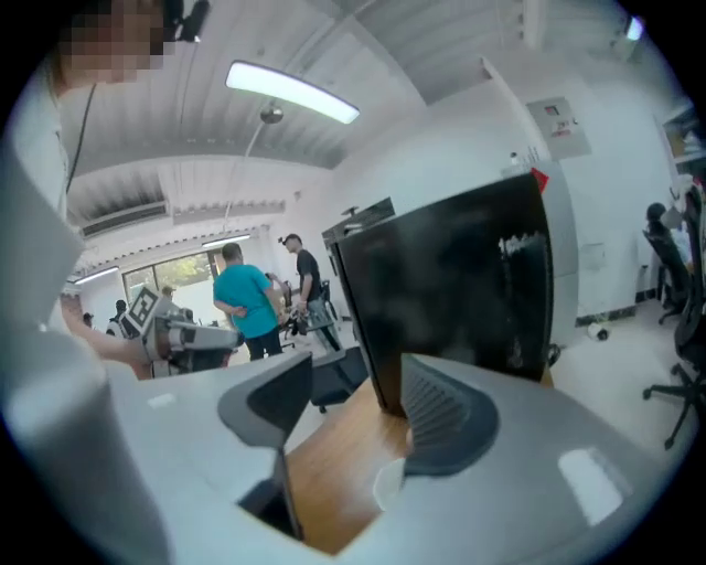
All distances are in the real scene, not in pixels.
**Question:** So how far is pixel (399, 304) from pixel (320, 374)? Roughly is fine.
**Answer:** 111 cm.

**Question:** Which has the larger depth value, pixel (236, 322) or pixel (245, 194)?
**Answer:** Pixel (245, 194).

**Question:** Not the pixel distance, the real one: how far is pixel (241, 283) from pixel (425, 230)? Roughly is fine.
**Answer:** 162 cm.

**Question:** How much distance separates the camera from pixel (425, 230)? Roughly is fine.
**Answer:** 22 cm.

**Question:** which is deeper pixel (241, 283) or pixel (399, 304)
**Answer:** Pixel (241, 283).

